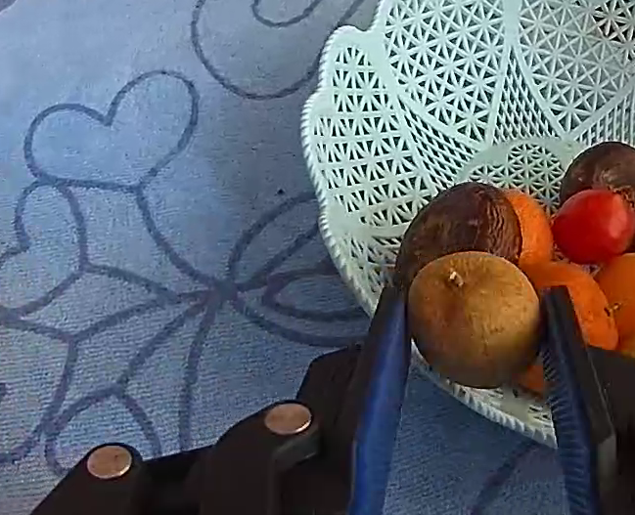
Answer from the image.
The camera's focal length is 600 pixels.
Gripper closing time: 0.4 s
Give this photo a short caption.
Gripper handling produce at a basket
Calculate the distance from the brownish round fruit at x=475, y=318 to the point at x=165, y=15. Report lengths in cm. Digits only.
23.7
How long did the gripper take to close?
0.4 s
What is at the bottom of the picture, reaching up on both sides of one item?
A robot gripper with two fingers
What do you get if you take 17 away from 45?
Taking 17 away from 45 leaves 28.
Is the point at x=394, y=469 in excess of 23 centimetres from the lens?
no
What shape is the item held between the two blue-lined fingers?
Round, like a ball
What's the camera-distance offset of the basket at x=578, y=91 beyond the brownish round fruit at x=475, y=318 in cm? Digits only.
14.0
